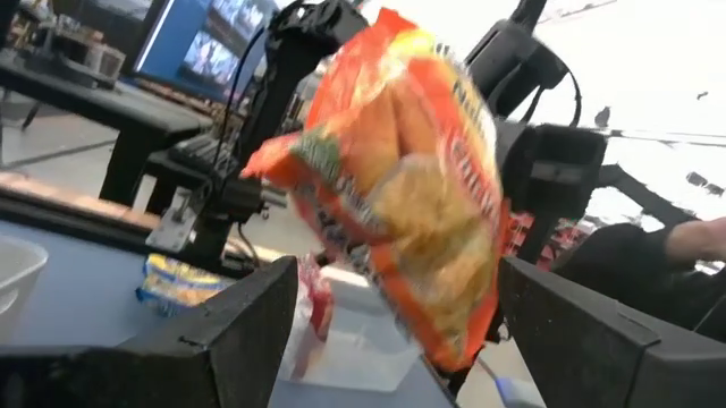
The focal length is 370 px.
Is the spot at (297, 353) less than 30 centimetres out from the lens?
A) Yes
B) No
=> B
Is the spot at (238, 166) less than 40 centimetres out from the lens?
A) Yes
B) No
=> B
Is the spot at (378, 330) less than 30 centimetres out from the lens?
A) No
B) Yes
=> A
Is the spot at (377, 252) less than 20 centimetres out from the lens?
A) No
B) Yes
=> B
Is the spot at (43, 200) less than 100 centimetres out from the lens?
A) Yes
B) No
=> A
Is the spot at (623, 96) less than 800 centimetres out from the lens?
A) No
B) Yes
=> B
